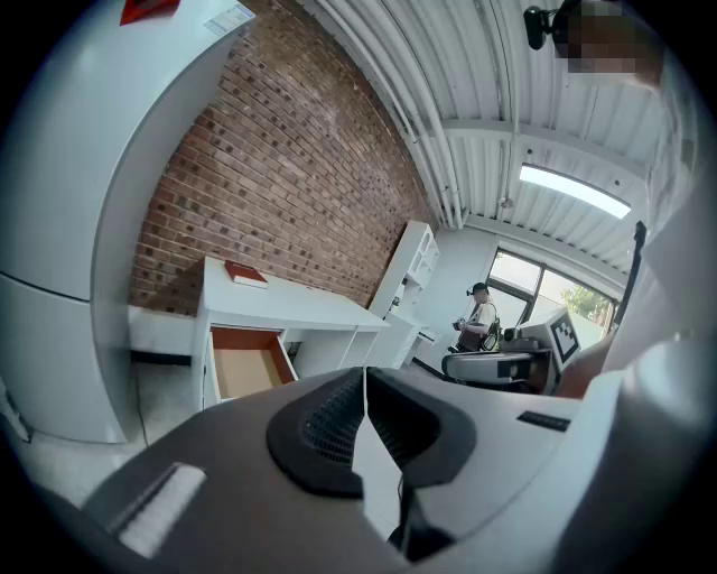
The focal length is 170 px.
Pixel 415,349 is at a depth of 8.6 feet.
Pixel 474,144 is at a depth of 4.7 feet.
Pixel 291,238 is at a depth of 3.7 feet.
